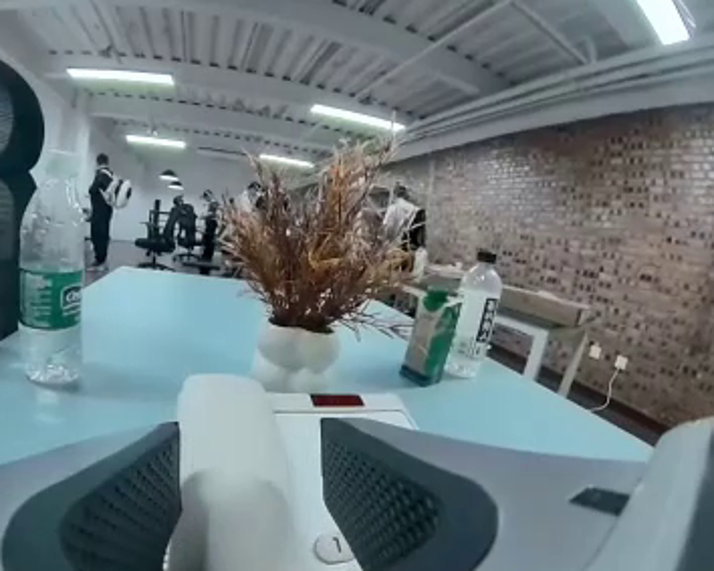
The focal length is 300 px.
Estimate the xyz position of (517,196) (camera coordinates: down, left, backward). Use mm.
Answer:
(-919, -1767, -3278)

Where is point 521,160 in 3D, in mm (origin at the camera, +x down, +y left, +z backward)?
(-1307, -1851, -3228)

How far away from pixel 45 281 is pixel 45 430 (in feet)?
0.417

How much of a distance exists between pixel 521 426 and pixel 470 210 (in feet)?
12.253

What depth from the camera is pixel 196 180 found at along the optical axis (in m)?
4.125

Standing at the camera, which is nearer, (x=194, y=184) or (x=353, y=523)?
(x=353, y=523)

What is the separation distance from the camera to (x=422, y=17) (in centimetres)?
224.6

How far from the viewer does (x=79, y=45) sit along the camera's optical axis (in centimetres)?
180.2

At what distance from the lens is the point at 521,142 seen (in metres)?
3.218

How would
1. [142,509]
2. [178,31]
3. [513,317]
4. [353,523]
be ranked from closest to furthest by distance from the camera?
[142,509] < [353,523] < [513,317] < [178,31]

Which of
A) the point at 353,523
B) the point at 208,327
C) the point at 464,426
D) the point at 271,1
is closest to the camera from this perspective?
the point at 353,523

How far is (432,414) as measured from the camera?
1.172 feet

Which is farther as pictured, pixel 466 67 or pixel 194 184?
pixel 194 184

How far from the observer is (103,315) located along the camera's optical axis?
37.6cm

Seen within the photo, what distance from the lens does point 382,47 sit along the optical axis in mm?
2388

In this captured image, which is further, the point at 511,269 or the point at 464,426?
the point at 511,269

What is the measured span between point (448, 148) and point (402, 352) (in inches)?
163.05

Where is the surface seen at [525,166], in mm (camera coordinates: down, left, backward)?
(-1230, -1872, -3202)

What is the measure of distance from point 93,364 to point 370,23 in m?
3.185

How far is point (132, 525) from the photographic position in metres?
0.050

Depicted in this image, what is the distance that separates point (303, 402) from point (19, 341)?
36.1 centimetres

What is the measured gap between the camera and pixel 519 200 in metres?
3.264

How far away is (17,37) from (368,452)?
158.80 inches
